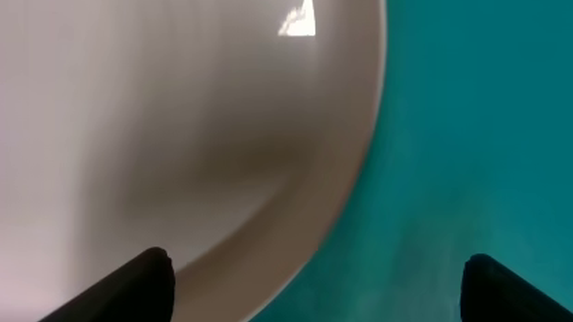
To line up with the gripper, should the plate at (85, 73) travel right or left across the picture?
Right

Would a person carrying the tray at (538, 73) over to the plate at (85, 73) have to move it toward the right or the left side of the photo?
Left

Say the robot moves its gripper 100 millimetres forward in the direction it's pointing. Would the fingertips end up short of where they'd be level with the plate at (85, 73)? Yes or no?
No

